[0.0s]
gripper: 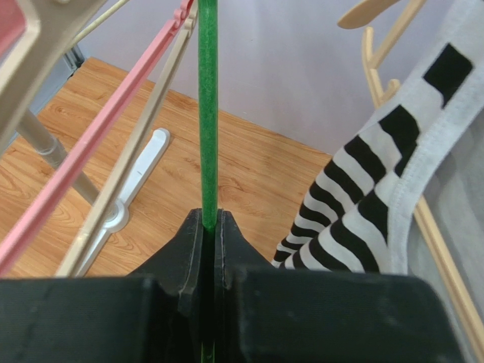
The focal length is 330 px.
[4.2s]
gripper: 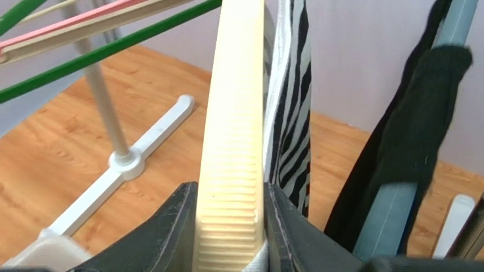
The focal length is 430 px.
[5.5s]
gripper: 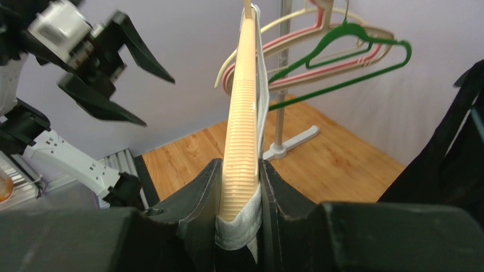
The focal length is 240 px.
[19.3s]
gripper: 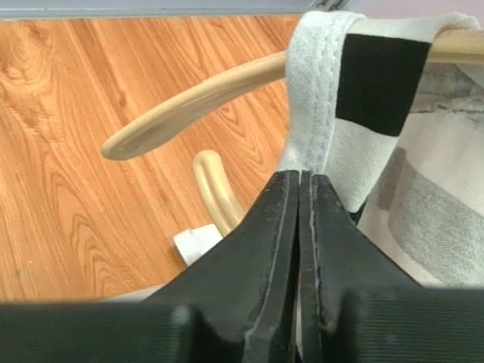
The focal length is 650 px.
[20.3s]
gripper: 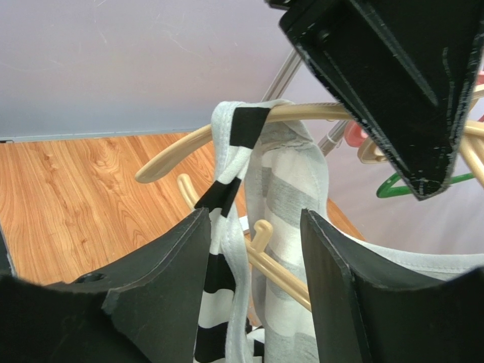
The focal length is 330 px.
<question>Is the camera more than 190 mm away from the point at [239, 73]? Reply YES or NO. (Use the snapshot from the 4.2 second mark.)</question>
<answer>NO</answer>
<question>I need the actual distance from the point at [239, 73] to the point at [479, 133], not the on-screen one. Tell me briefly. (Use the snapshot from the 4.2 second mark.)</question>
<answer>About 614 mm.</answer>
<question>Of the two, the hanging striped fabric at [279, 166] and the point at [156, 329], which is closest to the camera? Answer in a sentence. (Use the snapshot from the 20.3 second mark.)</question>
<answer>The point at [156, 329] is the nearer one.</answer>
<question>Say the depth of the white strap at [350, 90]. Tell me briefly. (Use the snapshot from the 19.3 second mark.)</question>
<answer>134 mm, roughly.</answer>
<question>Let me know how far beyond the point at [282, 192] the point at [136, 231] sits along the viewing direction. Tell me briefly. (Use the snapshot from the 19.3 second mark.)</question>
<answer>Just about 428 mm.</answer>
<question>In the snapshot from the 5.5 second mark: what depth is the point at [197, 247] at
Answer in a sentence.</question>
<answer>It's 70 mm away.</answer>
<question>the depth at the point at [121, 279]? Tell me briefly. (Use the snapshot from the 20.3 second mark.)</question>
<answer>Looks like 74 mm.</answer>
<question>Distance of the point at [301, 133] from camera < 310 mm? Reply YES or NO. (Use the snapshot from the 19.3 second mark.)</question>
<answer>YES</answer>
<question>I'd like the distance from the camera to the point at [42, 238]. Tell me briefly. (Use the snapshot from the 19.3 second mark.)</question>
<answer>Estimated at 518 mm.</answer>
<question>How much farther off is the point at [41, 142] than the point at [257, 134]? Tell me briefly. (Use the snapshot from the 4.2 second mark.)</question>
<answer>671 mm more distance.</answer>
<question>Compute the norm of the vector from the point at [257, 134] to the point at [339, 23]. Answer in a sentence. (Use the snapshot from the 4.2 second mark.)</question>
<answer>The distance is about 579 mm.</answer>
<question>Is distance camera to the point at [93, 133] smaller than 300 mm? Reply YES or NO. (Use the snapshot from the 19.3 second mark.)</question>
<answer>NO</answer>
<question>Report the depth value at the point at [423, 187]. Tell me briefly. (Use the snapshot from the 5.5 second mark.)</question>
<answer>414 mm, roughly.</answer>
